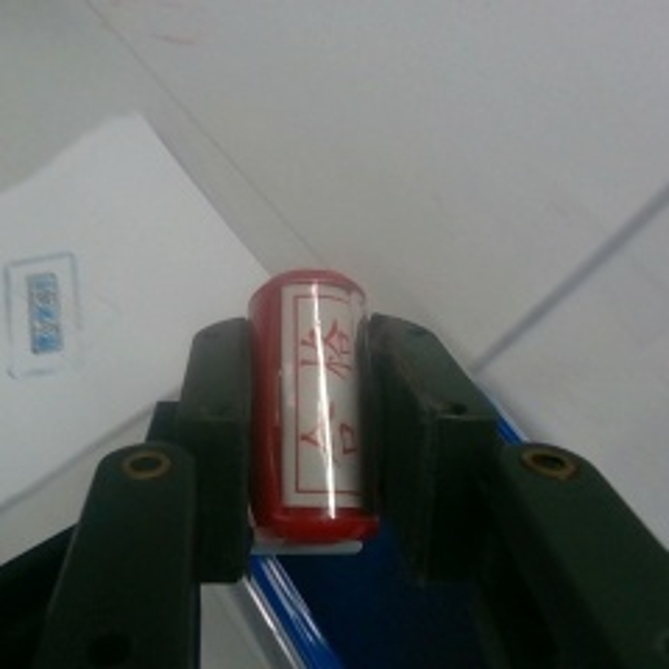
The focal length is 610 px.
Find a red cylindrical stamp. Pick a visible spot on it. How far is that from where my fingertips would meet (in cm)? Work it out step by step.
Where the fingertips would meet: pixel (303, 369), depth ≈ 11.2 cm
Red cylindrical stamp: pixel (308, 310), depth ≈ 9.5 cm
Forward = object depth - fingertip depth = 9.5 - 11.2 = -1.7 cm
Right of the fingertips ≈ -0.1 cm
Down from the fingertips ≈ -1.0 cm
Total distance = √(forward² + right² + down²) = √((-1.7)² + (-0.1)² + (-1.0)²) = 2.0 cm
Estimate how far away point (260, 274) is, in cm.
20.8
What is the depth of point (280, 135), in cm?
24.1
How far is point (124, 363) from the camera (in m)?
0.193
